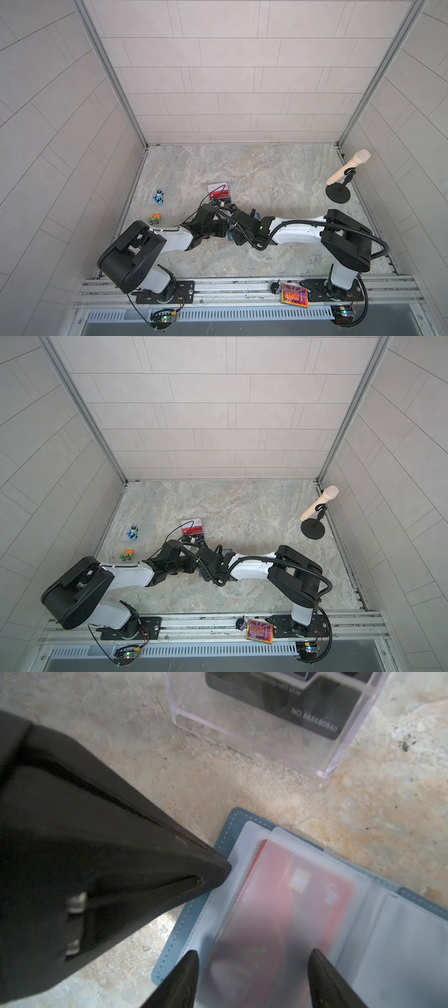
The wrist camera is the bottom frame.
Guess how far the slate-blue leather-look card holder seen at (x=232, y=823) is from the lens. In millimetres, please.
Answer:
approximately 113 mm
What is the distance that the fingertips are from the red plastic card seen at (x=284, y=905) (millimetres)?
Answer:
approximately 32 mm
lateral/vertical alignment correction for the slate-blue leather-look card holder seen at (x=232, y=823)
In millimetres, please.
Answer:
left: 9 mm, up: 51 mm
